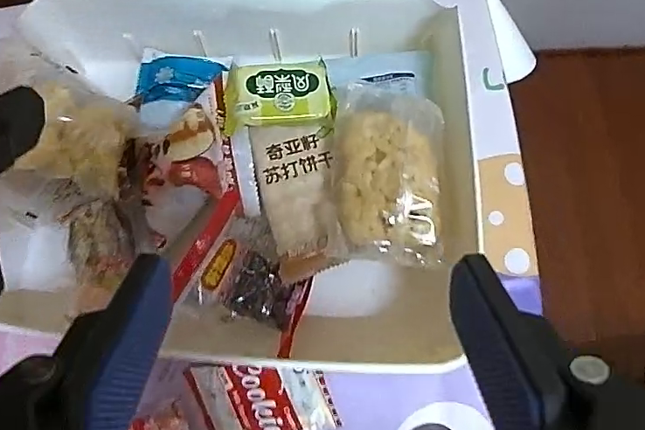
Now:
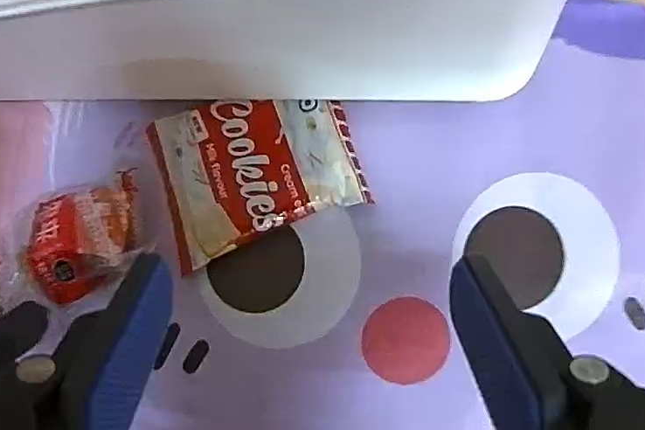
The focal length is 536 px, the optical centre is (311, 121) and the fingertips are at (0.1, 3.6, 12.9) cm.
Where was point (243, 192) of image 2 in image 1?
[260, 424]
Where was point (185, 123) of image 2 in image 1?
[215, 376]
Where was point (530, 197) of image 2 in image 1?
[441, 417]
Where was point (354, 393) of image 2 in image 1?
out of view
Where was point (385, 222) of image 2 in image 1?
out of view
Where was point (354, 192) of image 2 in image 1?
[330, 421]
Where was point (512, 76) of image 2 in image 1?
[429, 368]
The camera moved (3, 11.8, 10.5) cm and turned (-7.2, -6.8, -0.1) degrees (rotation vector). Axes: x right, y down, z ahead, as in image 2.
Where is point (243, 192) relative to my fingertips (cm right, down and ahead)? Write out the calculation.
Same point in image 1: (260, 424)
Lens distortion: too large to triangulate
Depth ≈ 20.2 cm
Right of the camera = (x - centre x) × depth / focal length = (243 - 311) × 20.2 / 536 = -2.6 cm
Down from the camera = (y - centre y) × depth / focal length = (192 - 121) × 20.2 / 536 = 2.7 cm
Offset = (right, down, depth) - fingertips = (-2.6, 2.7, 20.2) - (0.1, 3.6, 12.9) = (-2.7, -0.9, 7.3) cm
Between the fingers? no
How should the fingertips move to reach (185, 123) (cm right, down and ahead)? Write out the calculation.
Same point in image 1: (215, 376)
Lens distortion: too large to triangulate
Depth ≈ 21.9 cm
Right of the camera = (x - centre x) × depth / focal length = (185 - 311) × 21.9 / 536 = -5.1 cm
Down from the camera = (y - centre y) × depth / focal length = (123 - 121) × 21.9 / 536 = 0.1 cm
Offset = (right, down, depth) - fingertips = (-5.1, 0.1, 21.9) - (0.1, 3.6, 12.9) = (-5.2, -3.5, 9.0) cm
Between the fingers? no
